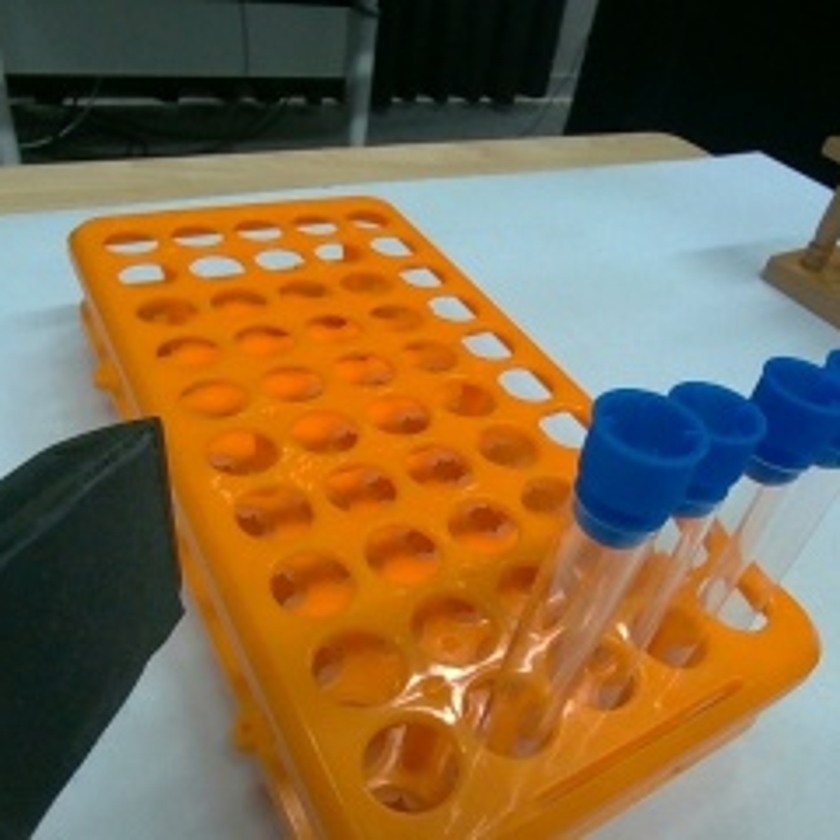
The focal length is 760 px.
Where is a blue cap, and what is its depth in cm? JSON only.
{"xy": [729, 414], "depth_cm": 12.4}
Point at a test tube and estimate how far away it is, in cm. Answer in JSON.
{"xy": [642, 446], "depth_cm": 10.7}
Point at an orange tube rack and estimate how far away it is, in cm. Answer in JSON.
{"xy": [365, 407], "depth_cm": 21.5}
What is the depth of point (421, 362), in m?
0.246
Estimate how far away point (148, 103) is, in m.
1.982
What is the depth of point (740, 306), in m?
0.417
